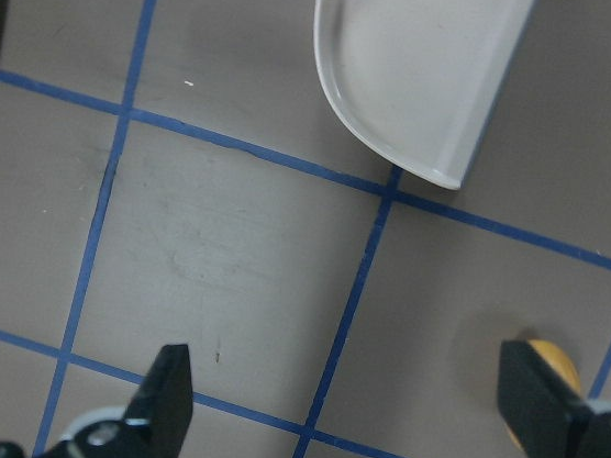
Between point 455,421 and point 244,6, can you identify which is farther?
point 455,421

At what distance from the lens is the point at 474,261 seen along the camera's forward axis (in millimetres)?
458

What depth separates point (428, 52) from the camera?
42.5cm

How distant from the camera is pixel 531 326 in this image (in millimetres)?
467

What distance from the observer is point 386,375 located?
0.478 m

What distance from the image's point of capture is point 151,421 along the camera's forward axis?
0.108 m

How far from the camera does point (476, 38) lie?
42.2 cm

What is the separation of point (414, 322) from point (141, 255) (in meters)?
0.255

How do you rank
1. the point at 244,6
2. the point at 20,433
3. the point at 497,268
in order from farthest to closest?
the point at 20,433 > the point at 497,268 > the point at 244,6

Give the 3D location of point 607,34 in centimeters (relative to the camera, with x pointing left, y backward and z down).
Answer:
(-25.1, -42.3, -16.2)

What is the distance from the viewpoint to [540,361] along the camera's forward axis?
127mm

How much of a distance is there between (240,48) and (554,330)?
1.229 feet

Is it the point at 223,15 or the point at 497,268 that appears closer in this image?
the point at 223,15

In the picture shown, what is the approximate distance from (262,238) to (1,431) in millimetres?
318

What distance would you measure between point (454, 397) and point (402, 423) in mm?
54

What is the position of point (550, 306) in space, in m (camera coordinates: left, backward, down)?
(-0.221, -0.463, 0.070)

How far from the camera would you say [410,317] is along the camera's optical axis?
1.537 ft

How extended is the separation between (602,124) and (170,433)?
44.6cm

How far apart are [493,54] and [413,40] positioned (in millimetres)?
67

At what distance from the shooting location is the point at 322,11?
0.421 meters

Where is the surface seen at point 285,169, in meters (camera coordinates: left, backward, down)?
(0.018, -0.449, -0.052)

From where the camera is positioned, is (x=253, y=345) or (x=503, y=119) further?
(x=253, y=345)

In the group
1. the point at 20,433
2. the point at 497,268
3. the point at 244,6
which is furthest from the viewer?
the point at 20,433
